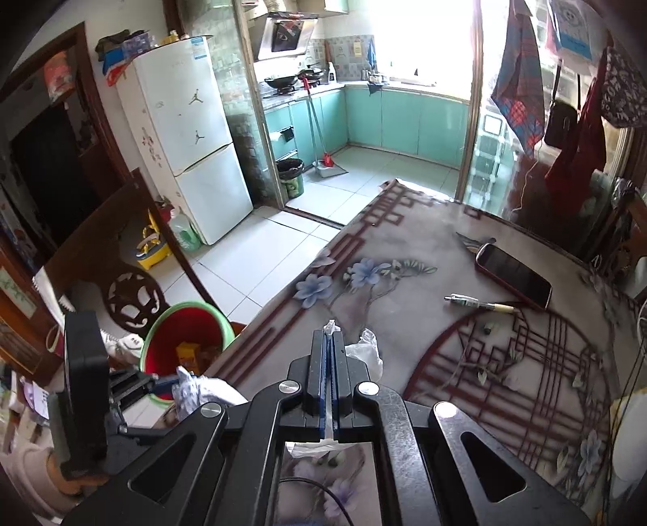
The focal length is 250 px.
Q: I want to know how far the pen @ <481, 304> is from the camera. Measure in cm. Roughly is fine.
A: 33 cm
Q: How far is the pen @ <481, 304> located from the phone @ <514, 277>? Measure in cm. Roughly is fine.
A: 10 cm
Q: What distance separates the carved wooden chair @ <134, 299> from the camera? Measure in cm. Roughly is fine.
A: 50 cm
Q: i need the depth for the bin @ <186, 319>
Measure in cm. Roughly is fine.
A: 52 cm
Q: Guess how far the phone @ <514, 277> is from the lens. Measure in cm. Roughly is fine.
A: 35 cm
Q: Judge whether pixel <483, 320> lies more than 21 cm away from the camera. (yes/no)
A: Yes
